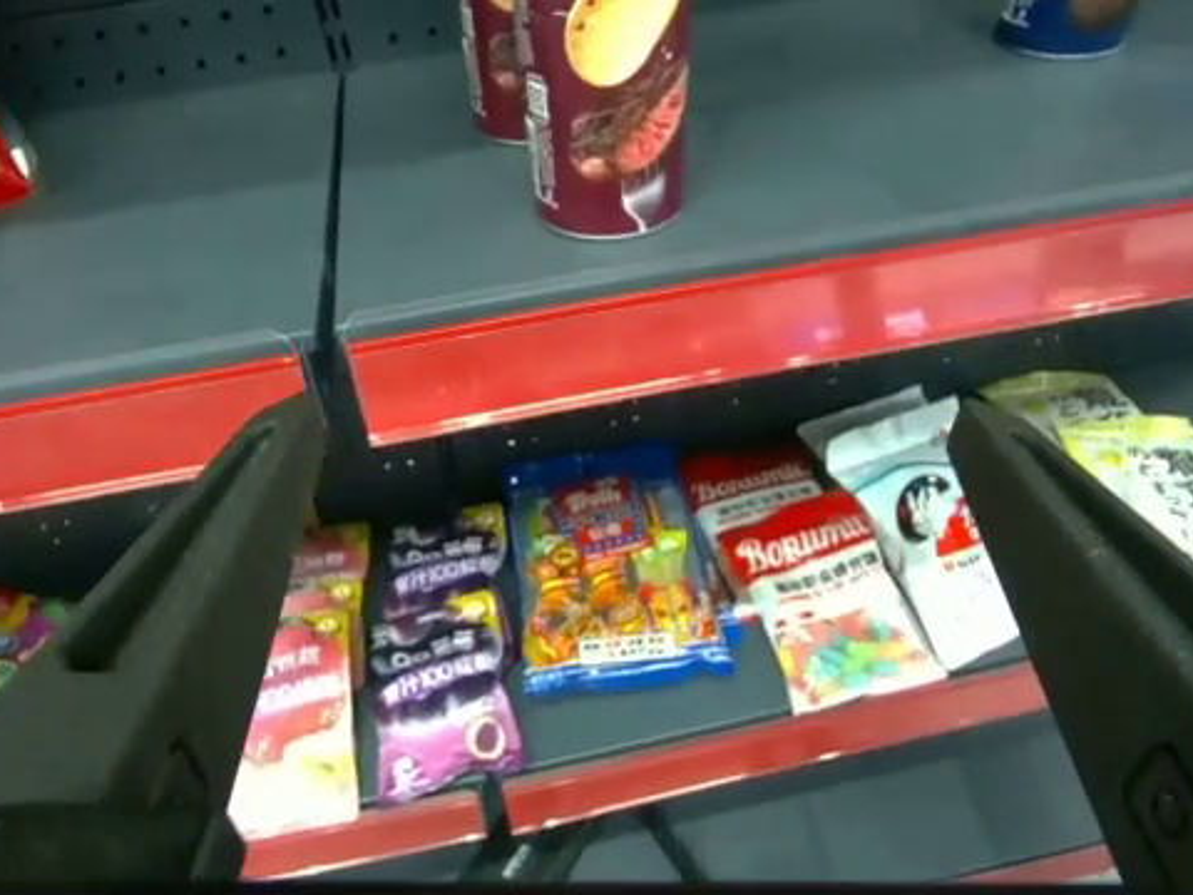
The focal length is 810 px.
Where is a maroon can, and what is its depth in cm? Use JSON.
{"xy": [612, 45], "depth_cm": 28.2}
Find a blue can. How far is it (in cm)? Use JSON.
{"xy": [1069, 38], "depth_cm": 42.9}
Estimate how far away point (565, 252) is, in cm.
33.2
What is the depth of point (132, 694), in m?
0.07
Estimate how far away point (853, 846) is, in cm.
93.7
